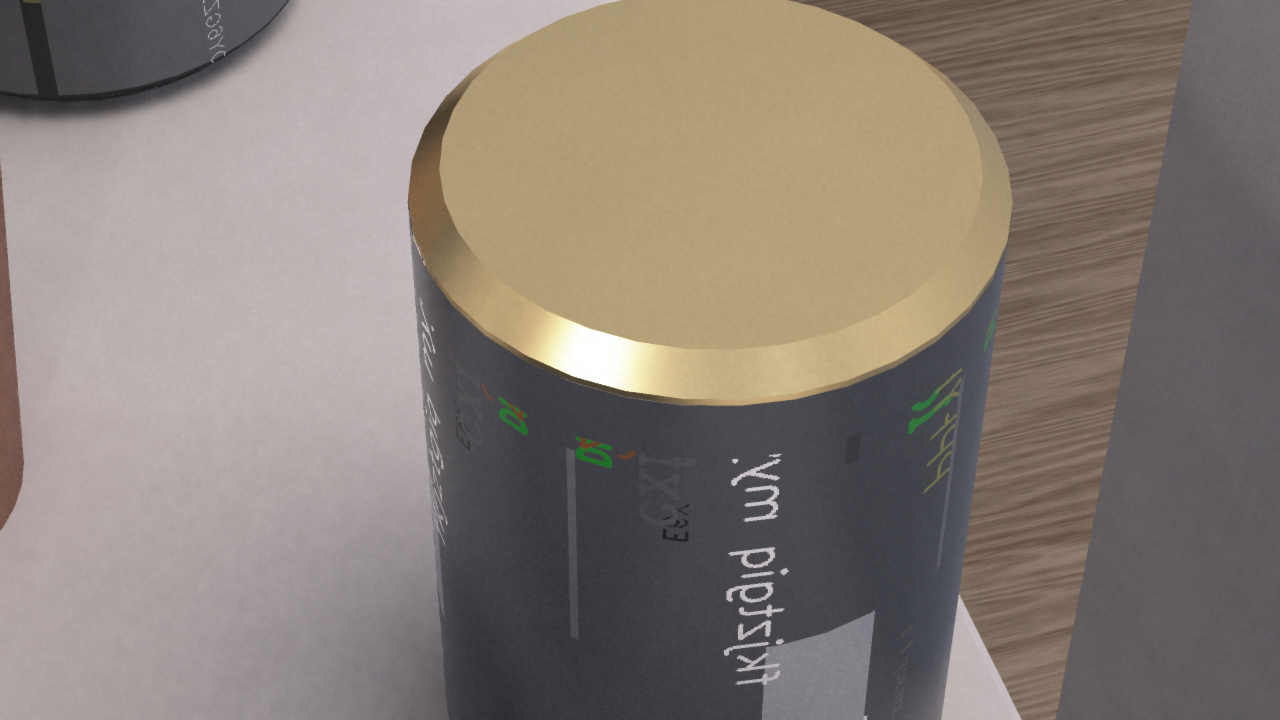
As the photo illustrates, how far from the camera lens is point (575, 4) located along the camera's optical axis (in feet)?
1.72

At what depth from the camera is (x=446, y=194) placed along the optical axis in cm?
31.9

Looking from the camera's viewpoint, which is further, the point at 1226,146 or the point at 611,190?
the point at 1226,146

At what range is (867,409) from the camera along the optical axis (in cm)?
30.8

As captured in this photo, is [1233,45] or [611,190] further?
[1233,45]

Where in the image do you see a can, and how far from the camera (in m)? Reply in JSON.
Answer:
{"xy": [704, 365], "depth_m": 0.301}

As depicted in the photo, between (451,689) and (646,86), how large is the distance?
0.10 m

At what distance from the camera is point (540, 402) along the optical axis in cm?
30.9

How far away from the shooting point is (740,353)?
301mm

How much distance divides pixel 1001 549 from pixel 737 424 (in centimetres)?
136.2

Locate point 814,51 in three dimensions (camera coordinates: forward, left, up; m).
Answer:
(0.338, -0.022, 0.039)

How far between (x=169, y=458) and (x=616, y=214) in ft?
0.48

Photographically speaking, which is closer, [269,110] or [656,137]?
[656,137]

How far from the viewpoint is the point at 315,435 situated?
441mm

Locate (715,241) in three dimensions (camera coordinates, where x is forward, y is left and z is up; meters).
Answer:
(0.313, -0.009, 0.014)

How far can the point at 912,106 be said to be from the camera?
0.33 metres

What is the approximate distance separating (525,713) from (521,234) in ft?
0.25

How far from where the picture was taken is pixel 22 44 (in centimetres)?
48.4
